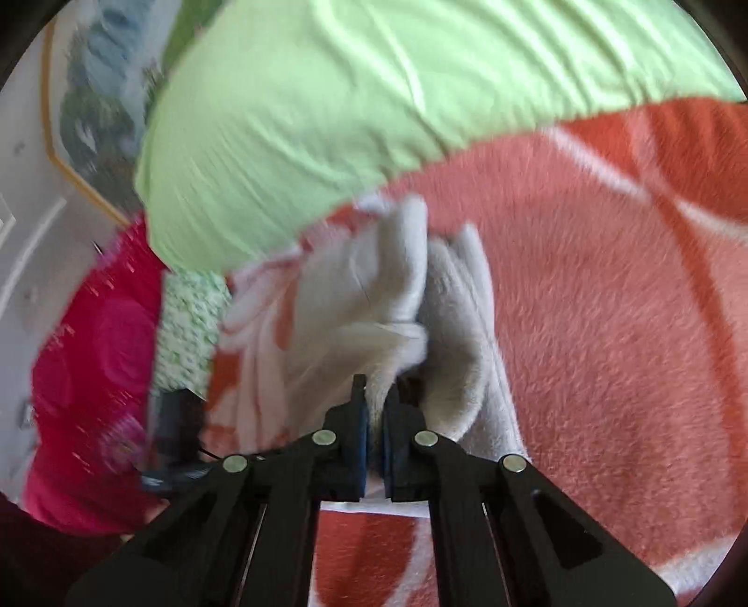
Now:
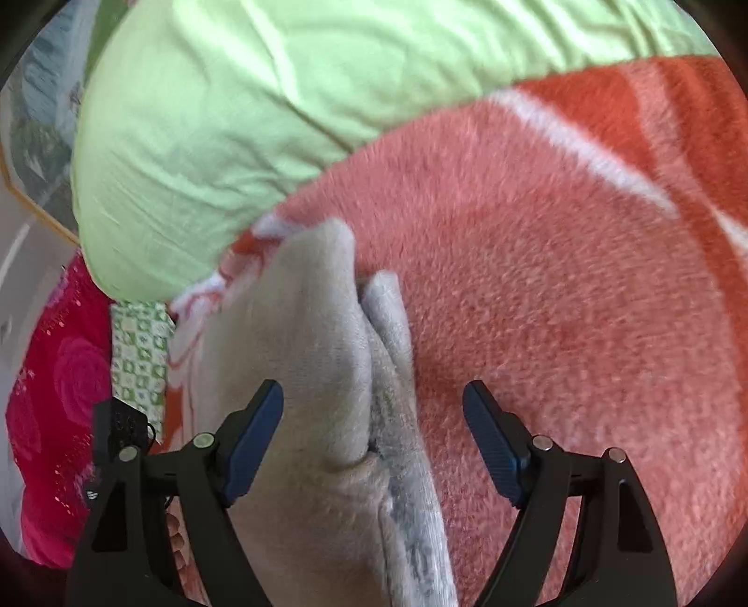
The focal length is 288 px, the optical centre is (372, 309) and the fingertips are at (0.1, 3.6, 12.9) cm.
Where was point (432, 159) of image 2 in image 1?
[504, 165]
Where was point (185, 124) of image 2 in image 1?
[326, 109]
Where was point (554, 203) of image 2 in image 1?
[576, 196]
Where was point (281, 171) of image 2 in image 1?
[394, 161]
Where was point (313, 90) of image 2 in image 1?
[435, 109]
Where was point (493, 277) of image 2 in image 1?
[542, 235]
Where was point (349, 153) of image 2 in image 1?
[446, 156]
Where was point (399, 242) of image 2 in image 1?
[479, 216]
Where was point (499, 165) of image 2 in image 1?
[544, 172]
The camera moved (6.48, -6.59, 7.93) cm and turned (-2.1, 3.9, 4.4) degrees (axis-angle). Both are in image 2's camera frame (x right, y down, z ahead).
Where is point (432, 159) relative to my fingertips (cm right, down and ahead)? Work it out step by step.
Same point in image 1: (504, 165)
Lens distortion: too large to triangulate
Depth by eye: about 15.7 cm
Right of the camera: about 3.7 cm
Down from the camera: about -9.3 cm
Offset = (right, down, depth) - fingertips = (3.7, -9.3, 15.7) - (0.1, 3.6, 12.9) = (3.6, -12.9, 2.8) cm
Is that point where the fingertips would close? no
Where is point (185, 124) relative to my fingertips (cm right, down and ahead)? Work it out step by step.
Same point in image 1: (326, 109)
Lens distortion: too large to triangulate
Depth by eye: about 15.1 cm
Right of the camera: about -14.4 cm
Down from the camera: about -14.3 cm
Offset = (right, down, depth) - fingertips = (-14.4, -14.3, 15.1) - (0.1, 3.6, 12.9) = (-14.5, -17.9, 2.2) cm
Is that point where the fingertips would close? no
